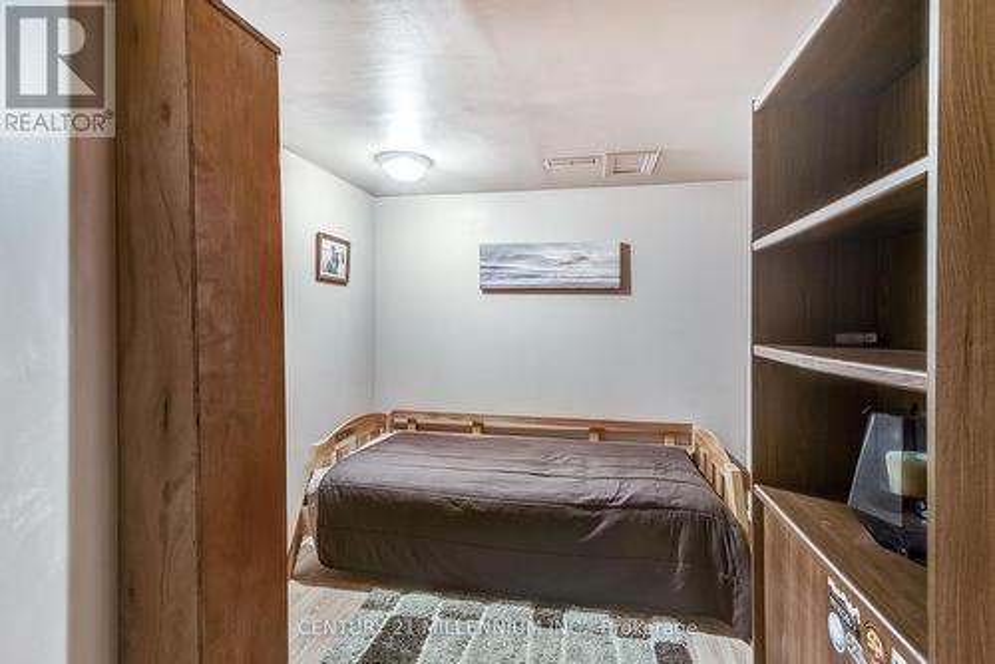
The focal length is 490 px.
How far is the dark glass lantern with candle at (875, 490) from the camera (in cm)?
96.7
